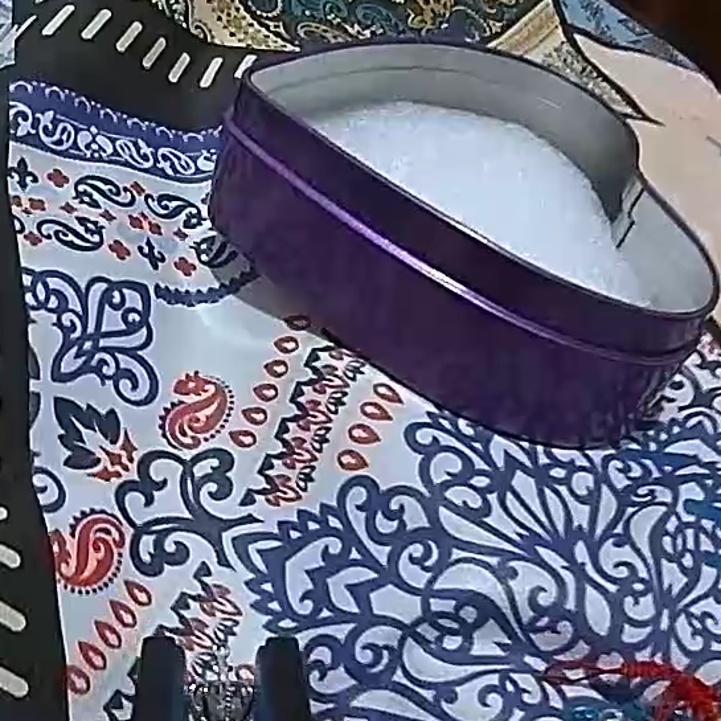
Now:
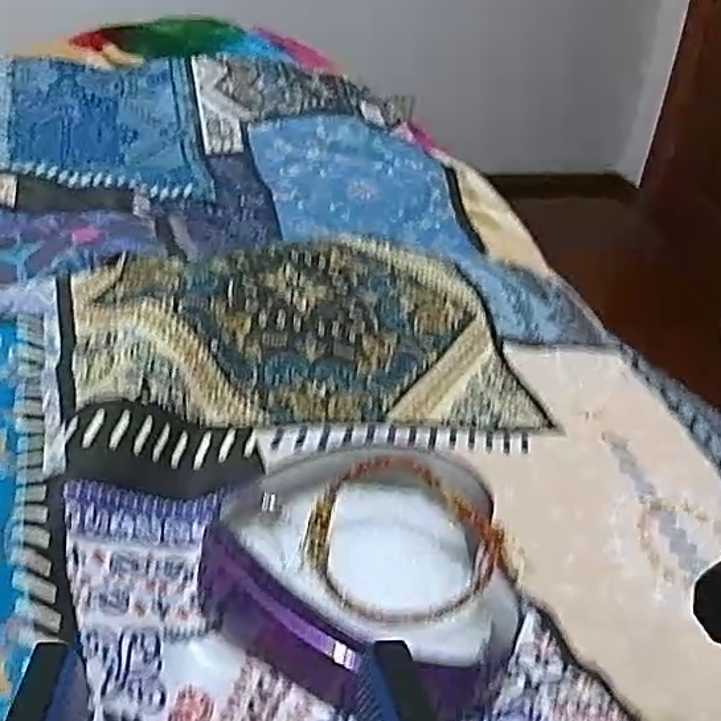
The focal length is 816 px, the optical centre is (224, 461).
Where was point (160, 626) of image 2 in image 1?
[150, 279]
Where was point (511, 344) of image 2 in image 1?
[583, 37]
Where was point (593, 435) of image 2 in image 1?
[696, 136]
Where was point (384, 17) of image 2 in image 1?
out of view
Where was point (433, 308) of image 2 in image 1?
out of view
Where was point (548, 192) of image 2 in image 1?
out of view
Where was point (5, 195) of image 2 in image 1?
out of view
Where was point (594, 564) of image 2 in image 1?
out of view
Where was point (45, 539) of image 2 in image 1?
out of view
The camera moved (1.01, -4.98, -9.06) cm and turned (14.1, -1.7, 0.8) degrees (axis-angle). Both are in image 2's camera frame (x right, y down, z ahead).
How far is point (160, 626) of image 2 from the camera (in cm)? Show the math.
In image 1: (150, 279)
Lens distortion: small
Without the rotation = (150, 279) rotated by (-14.1, 1.7, -0.8) degrees = (175, 484)
Parallax in y = 484 − 626 = -142 px
Pixels from centre = 484 − 461 = 23 px
Depth = (focal length × move down − pixels from centre × move ahead) ÷ parallax = (816 × (-4.98) − 23 × (-9.06)) ÷ (-142) = (-4063.68 − (-208.38)) ÷ (-142) = -3855.3 ÷ (-142) = 27.2 cm
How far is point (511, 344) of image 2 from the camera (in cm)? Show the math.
In image 1: (583, 37)
Lens distortion: too large to triangulate
Depth by eye ≈ 42.7 cm
